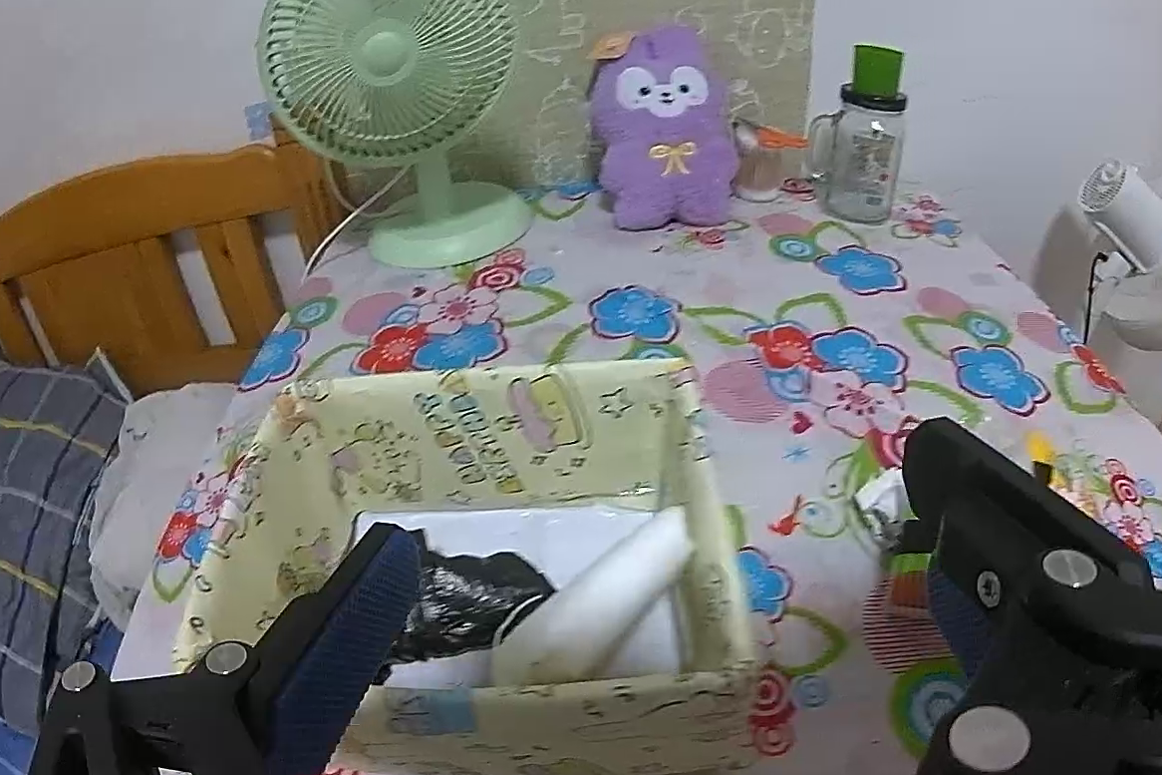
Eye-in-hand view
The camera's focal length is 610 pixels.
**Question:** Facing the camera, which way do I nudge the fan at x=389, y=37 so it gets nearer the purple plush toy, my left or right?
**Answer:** left

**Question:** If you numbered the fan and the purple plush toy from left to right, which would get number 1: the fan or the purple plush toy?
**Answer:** the fan

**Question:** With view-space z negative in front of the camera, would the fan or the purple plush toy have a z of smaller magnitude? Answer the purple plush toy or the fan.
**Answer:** the fan

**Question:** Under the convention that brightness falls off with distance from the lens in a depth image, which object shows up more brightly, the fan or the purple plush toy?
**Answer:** the fan

